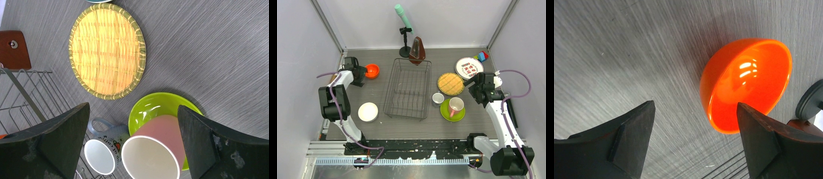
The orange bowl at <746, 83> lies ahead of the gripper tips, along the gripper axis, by 5.9 cm.
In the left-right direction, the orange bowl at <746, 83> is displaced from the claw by 6.5 cm to the right.
